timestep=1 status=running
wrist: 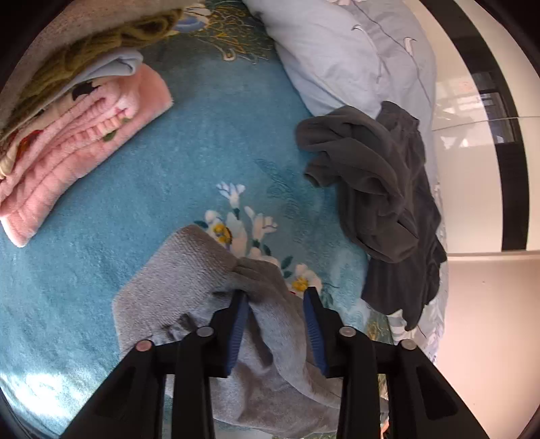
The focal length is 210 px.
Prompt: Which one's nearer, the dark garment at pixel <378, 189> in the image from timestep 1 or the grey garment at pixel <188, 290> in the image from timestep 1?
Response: grey garment

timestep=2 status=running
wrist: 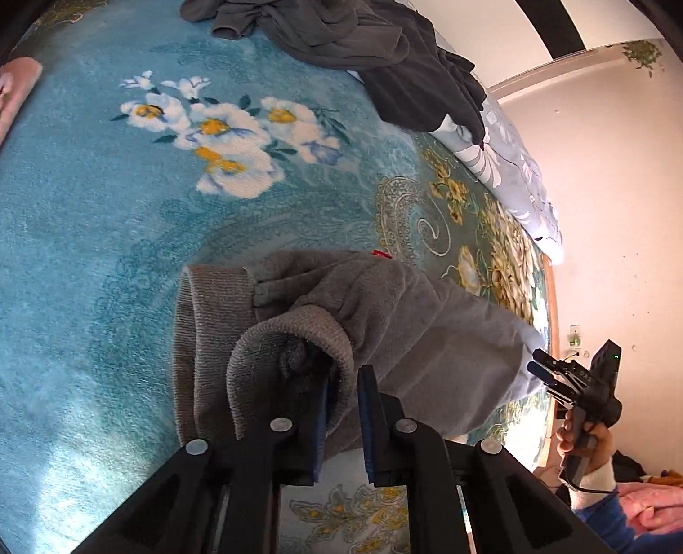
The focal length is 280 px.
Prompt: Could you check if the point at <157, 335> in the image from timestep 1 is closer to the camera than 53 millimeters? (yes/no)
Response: no

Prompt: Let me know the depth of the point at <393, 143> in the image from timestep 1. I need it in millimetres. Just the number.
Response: 281

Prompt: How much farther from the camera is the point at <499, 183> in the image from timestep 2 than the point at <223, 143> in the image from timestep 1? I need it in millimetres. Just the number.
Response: 303

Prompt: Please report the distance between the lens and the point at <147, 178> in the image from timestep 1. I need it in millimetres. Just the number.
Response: 177

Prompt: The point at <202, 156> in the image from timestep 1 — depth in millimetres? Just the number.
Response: 213

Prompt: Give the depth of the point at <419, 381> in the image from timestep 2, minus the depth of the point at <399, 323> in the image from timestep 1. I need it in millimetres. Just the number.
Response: -200

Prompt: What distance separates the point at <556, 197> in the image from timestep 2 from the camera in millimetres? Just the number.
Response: 1837

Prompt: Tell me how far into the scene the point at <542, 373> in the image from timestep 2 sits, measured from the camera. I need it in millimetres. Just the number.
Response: 341

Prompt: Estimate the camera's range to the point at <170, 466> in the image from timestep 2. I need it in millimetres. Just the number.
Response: 50

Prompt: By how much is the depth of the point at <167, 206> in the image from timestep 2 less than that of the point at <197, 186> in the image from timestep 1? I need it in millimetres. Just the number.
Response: 43

